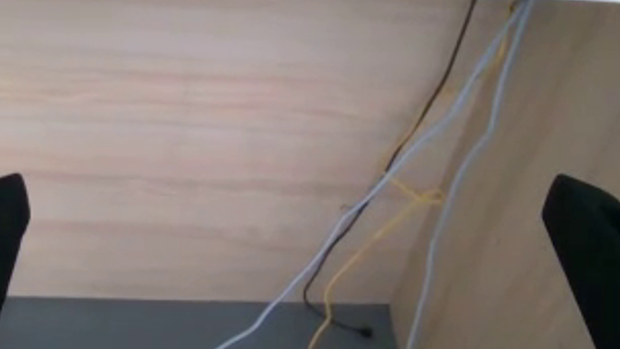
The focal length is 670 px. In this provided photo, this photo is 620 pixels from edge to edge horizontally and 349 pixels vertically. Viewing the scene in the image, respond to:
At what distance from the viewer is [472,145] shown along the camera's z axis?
1.016 metres

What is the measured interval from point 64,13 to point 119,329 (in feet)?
2.010

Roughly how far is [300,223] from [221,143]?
0.221 meters

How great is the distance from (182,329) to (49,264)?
0.270 m

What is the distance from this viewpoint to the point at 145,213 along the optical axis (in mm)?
1114

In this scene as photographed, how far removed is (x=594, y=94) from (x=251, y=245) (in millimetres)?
626

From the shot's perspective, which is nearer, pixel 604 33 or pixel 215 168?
pixel 604 33

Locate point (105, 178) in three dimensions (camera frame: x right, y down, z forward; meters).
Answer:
(-0.321, 0.007, 1.047)

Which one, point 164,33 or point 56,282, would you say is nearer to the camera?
point 164,33

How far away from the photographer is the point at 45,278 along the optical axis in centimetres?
120.4

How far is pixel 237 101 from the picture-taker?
0.974 metres

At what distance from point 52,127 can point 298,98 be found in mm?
361

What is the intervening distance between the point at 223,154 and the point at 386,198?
28.2cm

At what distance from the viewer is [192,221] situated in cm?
113.7

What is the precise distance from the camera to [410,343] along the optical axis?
47.76 inches

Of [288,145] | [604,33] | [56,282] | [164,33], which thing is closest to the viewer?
[604,33]

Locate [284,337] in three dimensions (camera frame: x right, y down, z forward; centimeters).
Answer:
(-4.7, 30.5, 125.1)

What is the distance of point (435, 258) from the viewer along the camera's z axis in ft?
3.688

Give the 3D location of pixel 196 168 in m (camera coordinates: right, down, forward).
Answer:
(-0.176, -0.008, 1.054)

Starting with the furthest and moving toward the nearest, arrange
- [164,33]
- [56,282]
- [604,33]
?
[56,282]
[164,33]
[604,33]

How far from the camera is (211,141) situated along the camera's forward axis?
1.020m

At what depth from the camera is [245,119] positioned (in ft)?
3.277

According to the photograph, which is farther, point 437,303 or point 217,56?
point 437,303
